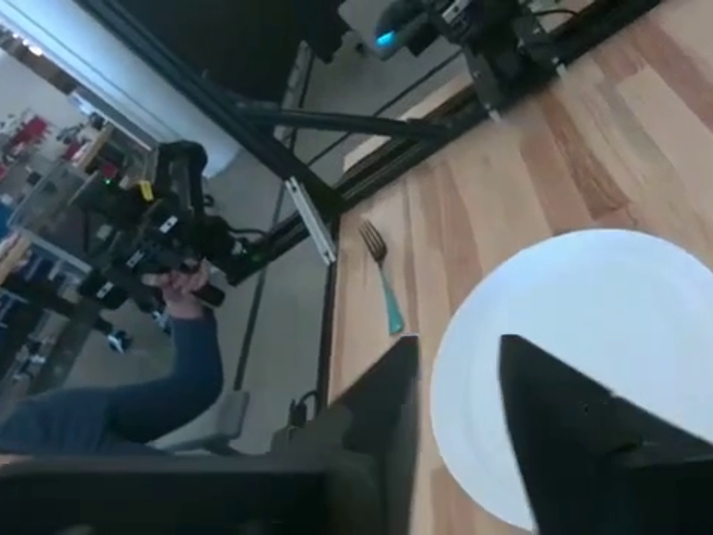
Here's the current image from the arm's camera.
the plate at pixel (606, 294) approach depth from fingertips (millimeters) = 298
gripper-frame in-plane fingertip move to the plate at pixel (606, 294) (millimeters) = right 159 and down 115
